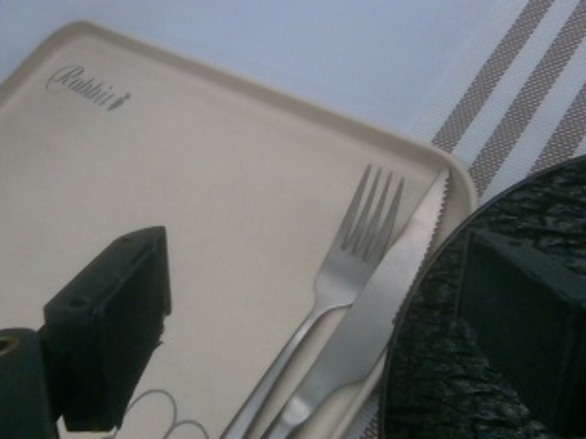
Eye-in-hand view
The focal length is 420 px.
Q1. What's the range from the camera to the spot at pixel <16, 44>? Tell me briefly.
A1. About 0.382 meters from the camera.

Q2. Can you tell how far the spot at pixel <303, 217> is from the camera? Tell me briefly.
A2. It's 0.208 meters away.

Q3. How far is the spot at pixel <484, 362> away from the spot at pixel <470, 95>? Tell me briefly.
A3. Close to 0.134 meters.

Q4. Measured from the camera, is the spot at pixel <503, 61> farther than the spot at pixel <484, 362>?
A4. Yes.

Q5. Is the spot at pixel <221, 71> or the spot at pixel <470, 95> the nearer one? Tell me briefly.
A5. The spot at pixel <470, 95> is closest.

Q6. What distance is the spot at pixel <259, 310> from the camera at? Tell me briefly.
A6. Roughly 0.193 meters.

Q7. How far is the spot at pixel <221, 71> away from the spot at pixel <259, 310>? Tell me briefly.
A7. approx 0.159 meters

